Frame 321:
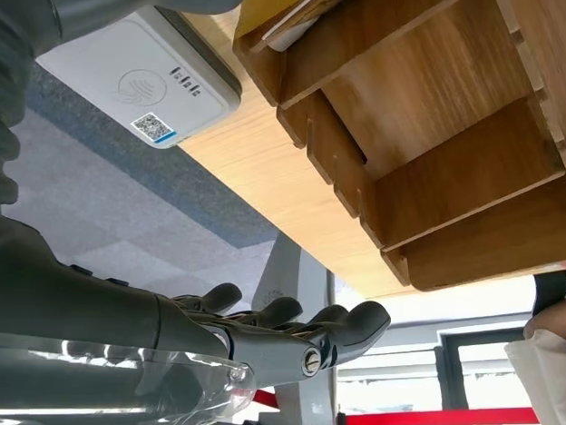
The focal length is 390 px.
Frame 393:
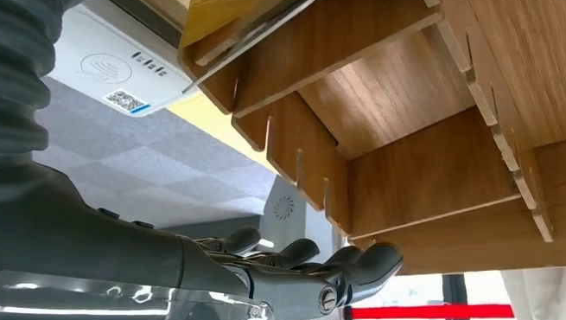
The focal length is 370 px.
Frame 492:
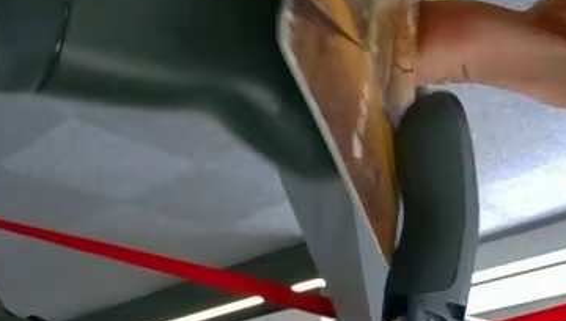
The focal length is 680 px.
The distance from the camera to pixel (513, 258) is 154in.
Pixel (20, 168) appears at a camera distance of 114in.
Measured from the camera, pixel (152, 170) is 116in away.
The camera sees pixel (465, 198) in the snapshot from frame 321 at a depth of 8in.
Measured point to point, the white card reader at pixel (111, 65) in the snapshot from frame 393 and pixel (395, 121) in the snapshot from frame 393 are 7in apart.
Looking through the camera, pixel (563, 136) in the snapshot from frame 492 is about 107in away.
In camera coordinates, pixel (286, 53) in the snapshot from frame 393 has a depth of 6in.
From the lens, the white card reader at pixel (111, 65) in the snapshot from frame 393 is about 9in away.
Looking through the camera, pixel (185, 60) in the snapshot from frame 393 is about 6in away.
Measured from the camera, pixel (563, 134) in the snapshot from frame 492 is 107in away.
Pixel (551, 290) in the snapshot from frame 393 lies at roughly 28in from the camera.
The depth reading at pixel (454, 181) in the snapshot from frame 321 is 8in.
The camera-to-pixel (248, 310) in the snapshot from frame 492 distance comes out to 157in.
